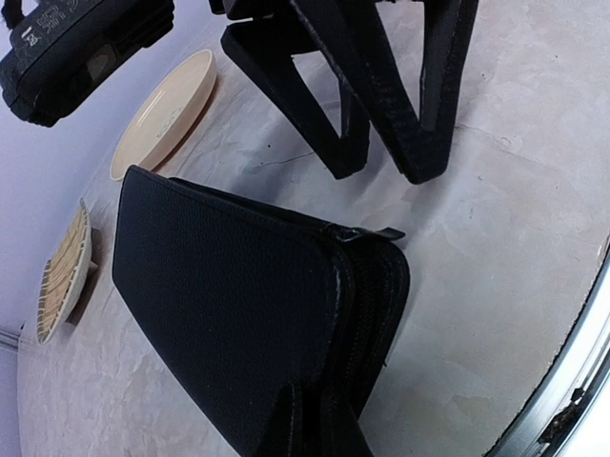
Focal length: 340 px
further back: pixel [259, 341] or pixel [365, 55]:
pixel [259, 341]
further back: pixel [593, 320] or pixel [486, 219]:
pixel [486, 219]
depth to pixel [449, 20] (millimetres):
81
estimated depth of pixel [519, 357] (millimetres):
92
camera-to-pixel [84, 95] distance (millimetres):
75
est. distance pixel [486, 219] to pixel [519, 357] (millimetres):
55
